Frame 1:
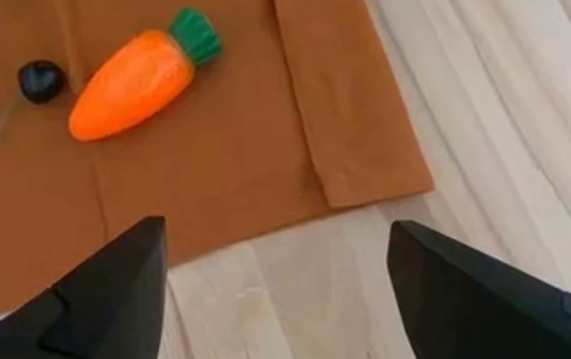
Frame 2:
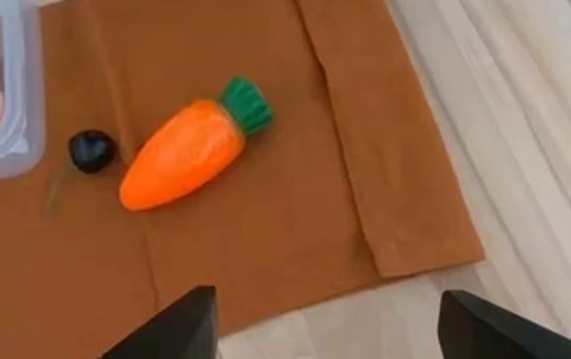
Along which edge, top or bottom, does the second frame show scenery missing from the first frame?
top
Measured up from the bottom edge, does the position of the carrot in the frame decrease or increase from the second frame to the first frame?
increase
